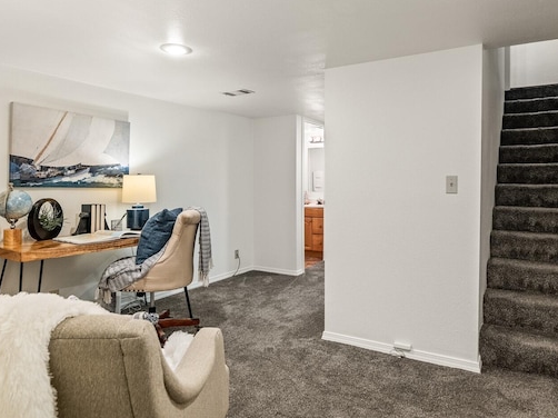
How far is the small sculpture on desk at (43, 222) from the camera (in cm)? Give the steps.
Edge pixels: (45, 198), (45, 240)
Real size ≈ 33.1 cm
Size in the image = 240 - 198 = 42 px
Focal length ≈ 380 px
Depth = focal length × real size / size in the image = 380 × 33.1 / 42 = 299.5 cm
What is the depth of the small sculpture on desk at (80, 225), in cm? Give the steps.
Edge pixels: (87, 212), (79, 234)
Real size ≈ 20.7 cm
Size in the image = √((87 - 79)² + (234 - 212)²) = 23 px
Depth = focal length × real size / size in the image = 380 × 20.7 / 23 = 342.0 cm
